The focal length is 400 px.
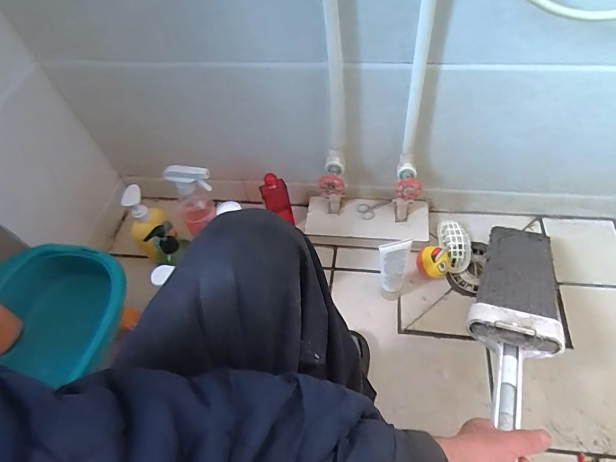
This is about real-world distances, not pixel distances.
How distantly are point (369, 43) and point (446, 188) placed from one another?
0.36 metres

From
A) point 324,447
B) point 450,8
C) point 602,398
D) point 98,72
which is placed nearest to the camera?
point 324,447

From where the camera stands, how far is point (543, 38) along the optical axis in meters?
0.54

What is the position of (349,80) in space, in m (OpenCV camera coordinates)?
(0.072, -0.258, 0.685)

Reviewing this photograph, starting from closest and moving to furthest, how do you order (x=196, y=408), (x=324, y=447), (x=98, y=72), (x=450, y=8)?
(x=196, y=408), (x=324, y=447), (x=450, y=8), (x=98, y=72)

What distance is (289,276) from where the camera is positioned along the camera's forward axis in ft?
1.11

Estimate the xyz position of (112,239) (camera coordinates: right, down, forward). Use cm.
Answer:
(-42.7, 1.7, 93.5)

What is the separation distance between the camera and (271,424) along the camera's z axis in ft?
0.99

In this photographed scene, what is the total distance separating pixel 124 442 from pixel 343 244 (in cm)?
65.5

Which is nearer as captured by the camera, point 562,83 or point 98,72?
point 562,83

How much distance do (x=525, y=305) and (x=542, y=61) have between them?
365 mm

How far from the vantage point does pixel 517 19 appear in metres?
0.54

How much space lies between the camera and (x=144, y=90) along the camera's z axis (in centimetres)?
74.4

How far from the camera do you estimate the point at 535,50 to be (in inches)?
21.91

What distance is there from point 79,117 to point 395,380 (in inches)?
30.53

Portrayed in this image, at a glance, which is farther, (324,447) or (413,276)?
(413,276)

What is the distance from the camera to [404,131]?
74.1cm

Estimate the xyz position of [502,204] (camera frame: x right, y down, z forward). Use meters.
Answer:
(0.433, -0.059, 0.864)

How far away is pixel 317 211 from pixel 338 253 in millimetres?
107

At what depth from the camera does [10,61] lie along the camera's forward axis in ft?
2.10

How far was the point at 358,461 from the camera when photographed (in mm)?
318

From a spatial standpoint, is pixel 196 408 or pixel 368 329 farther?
pixel 368 329

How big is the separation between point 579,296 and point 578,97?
1.227 ft
